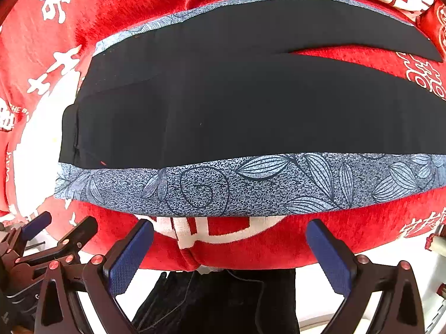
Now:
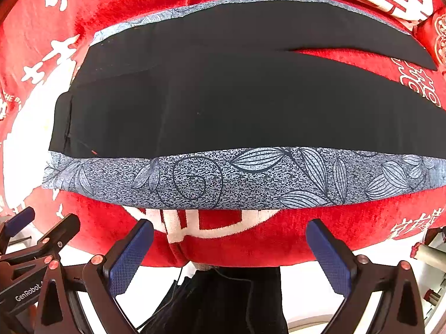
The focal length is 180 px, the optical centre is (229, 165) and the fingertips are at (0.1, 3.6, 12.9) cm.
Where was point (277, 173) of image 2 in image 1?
[282, 180]
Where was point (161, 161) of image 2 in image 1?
[168, 171]
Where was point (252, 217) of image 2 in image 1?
[259, 223]
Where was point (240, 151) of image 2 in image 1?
[244, 160]
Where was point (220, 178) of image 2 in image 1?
[226, 186]
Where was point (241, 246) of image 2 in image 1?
[250, 250]
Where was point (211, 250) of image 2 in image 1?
[221, 254]
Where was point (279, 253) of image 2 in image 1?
[288, 256]
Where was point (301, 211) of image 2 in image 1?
[308, 216]
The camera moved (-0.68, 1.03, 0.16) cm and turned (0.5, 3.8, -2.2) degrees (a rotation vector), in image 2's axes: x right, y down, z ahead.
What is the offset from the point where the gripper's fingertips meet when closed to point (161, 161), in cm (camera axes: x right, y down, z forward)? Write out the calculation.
Same point in image 1: (168, 171)
Lens distortion: small
With the camera's turn undone = (168, 171) rotated by (-0.5, -3.8, 2.2) degrees = (154, 170)
Shift in y = 170 − 161 = 9 px, too small to triangulate
Depth by eye ≈ 18.8 cm
Right of the camera ≈ -7.5 cm
Down from the camera ≈ -0.5 cm
From the fingertips = (right, down, depth) − fingertips = (-7.5, -0.5, 18.8) − (0.1, 3.6, 12.9) = (-7.6, -4.1, 5.9) cm
Would closing now pinch that exact spot? no
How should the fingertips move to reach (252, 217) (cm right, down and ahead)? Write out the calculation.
Same point in image 1: (259, 223)
Lens distortion: small
With the camera's turn undone = (259, 223) rotated by (-0.5, -3.8, 2.2) degrees = (245, 225)
Shift in y = 225 − 217 = 8 px, too small to triangulate
Depth by eye ≈ 19.5 cm
Right of the camera ≈ 2.5 cm
Down from the camera ≈ 5.8 cm
From the fingertips = (right, down, depth) − fingertips = (2.5, 5.8, 19.5) − (0.1, 3.6, 12.9) = (2.4, 2.2, 6.6) cm
Would closing now pinch that exact spot? no
